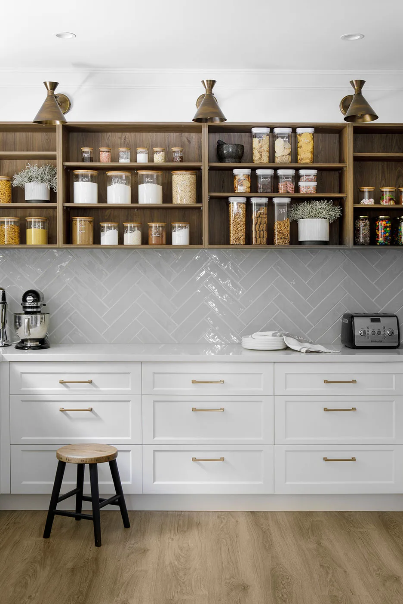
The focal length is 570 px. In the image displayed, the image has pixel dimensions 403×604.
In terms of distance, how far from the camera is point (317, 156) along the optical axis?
390 centimetres

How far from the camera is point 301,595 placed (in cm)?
247

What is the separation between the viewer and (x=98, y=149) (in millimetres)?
3886

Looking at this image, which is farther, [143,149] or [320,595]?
[143,149]

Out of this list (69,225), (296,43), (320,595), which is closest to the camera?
(320,595)

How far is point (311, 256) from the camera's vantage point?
13.0 feet

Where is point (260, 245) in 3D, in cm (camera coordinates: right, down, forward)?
(38, -36, 366)

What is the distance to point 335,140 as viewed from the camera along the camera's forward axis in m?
3.90

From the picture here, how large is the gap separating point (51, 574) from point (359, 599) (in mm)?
1376

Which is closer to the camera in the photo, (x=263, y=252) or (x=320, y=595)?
(x=320, y=595)

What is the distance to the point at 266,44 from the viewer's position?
328cm

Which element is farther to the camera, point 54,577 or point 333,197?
point 333,197

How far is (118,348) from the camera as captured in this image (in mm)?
3642

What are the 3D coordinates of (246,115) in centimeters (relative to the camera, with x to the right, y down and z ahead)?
(29, -120, 370)

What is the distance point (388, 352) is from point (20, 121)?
2.71 m

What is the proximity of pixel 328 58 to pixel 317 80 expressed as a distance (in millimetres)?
216

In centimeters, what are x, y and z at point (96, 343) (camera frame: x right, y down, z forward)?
(-71, 29, 392)

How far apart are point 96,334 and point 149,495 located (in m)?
1.14

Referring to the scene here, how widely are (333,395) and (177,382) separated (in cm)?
92

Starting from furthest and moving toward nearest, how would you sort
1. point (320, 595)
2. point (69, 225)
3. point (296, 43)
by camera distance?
point (69, 225) > point (296, 43) > point (320, 595)

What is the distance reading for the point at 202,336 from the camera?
12.9 feet

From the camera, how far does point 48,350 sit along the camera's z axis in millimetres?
3564

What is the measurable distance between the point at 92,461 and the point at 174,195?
171 cm
